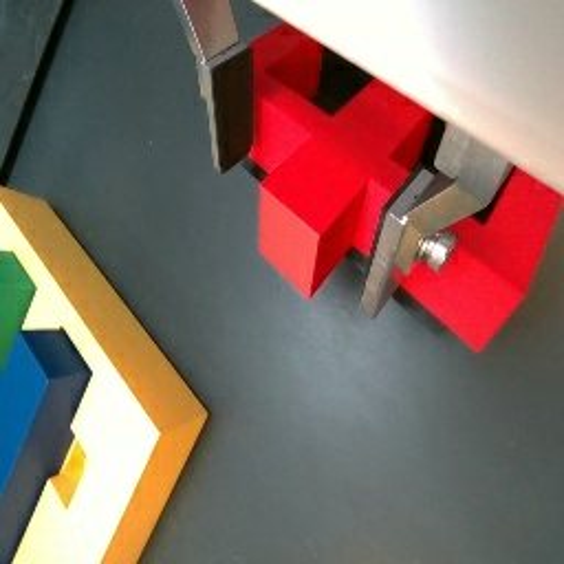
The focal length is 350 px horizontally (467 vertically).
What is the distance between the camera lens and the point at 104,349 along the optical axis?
22.0cm

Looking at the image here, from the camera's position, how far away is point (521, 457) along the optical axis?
0.577ft

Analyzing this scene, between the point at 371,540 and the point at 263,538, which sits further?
the point at 263,538

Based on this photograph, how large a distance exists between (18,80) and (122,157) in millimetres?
140

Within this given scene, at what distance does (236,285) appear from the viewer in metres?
0.246

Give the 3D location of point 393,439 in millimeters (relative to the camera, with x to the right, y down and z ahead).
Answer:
(69, 68, 200)

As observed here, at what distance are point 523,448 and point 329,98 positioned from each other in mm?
184

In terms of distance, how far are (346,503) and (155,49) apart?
0.300 m

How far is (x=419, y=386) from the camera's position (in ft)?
0.645

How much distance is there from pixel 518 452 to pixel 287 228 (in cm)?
15.1

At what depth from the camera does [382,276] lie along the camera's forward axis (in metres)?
0.134

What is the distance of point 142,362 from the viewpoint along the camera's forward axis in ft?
0.777

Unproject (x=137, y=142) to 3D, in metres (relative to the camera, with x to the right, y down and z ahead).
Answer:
(-0.117, -0.091, 0.291)

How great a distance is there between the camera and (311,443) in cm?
21.8

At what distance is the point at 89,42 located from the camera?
324 millimetres

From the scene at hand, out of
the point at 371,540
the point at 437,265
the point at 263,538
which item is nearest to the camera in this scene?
the point at 437,265

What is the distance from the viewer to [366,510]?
20.3cm

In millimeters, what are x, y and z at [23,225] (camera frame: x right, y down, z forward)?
(-196, -34, 265)

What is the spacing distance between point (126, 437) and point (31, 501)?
3.51 inches

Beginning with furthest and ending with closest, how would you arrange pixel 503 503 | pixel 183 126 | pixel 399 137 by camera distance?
pixel 183 126, pixel 503 503, pixel 399 137

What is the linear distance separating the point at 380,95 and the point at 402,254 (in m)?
0.079

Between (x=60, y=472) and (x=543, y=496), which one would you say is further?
(x=60, y=472)

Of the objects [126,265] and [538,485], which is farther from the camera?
[126,265]
